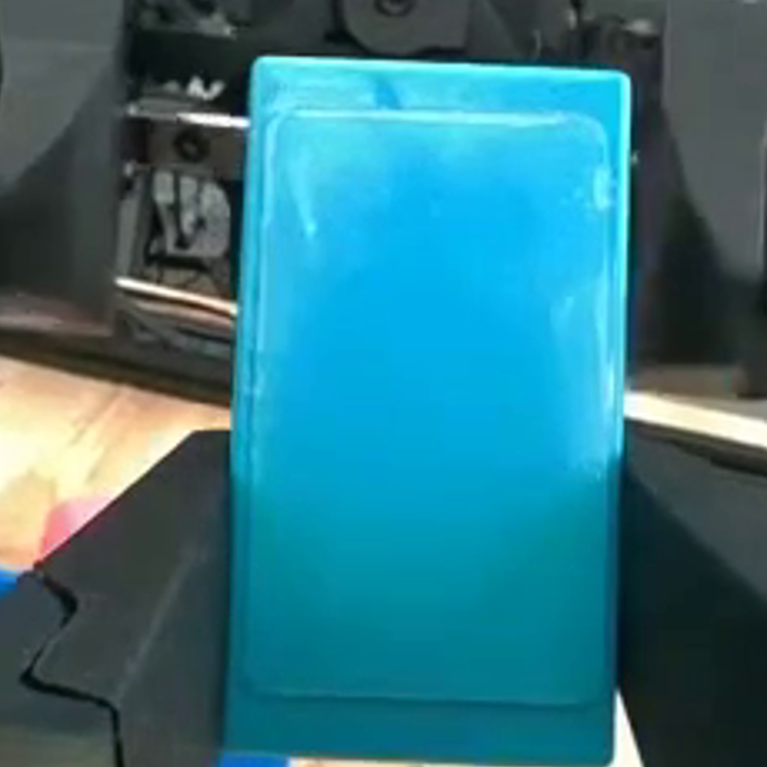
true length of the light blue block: 6 cm
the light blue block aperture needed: 3 cm
